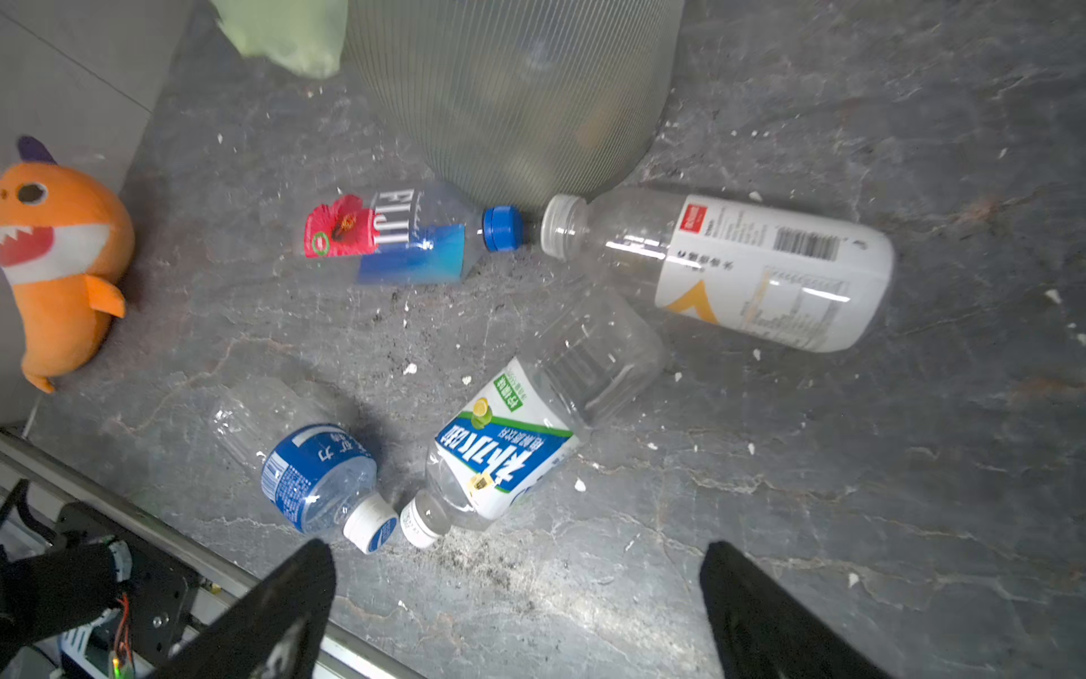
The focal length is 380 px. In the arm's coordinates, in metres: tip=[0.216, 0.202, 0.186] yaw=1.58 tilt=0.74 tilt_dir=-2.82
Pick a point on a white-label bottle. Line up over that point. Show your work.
White-label bottle: at (778, 274)
Where the gripper would land: (596, 481)
Offset right in the picture ≈ 0.103 m
Offset up in the picture ≈ 0.104 m
Picture right, in the arm's axes = (cos(yaw), sin(yaw)) = (cos(1.58), sin(1.58)) = (-0.009, 1.000)
Picture up, in the arm's axes = (-sin(yaw), cos(yaw)) = (-1.000, -0.009)
Move = offset right × picture right + offset up × picture up = 0.103 × (-0.009, 1.000) + 0.104 × (-1.000, -0.009) = (-0.105, 0.102) m
Target = tip + move = (0.216, 0.202) + (-0.105, 0.102) = (0.111, 0.304) m
Length of the move = √((-0.105)² + 0.102²) = 0.146 m
Already lined up (within 0.02 m)? 0.146 ≥ 0.02, so no
